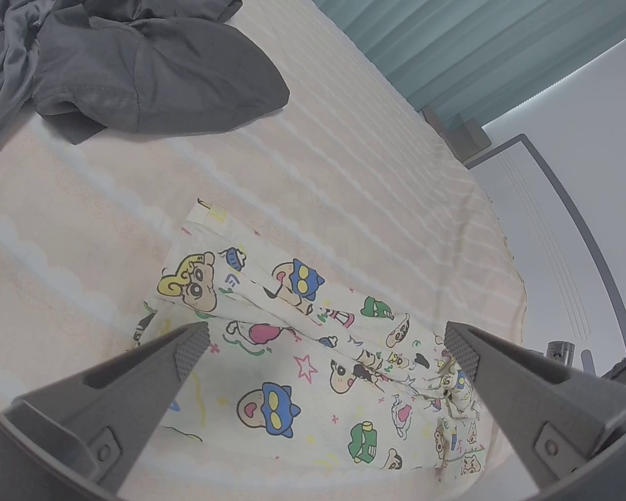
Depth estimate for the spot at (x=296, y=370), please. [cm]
21.1 cm

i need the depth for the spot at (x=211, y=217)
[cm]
19.5 cm

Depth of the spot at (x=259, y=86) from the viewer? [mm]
272 mm

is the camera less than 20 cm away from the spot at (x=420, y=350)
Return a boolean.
false

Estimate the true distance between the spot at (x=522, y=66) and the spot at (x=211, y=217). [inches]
75.3 in

